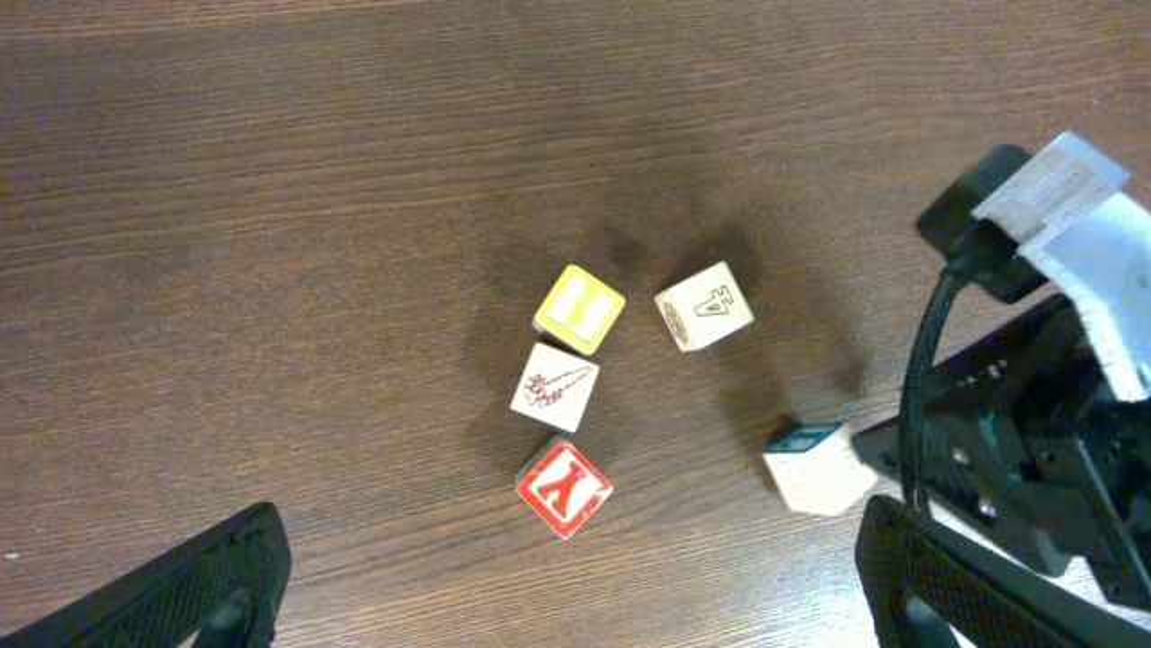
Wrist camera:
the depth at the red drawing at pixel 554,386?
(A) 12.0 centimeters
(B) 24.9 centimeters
B
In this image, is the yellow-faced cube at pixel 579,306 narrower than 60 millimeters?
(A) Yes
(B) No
A
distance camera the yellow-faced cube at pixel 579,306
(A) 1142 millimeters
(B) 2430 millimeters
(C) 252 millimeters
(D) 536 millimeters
C
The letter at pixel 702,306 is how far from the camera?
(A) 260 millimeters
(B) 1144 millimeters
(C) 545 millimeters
A
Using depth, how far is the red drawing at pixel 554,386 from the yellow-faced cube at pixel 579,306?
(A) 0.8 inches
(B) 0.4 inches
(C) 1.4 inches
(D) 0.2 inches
C
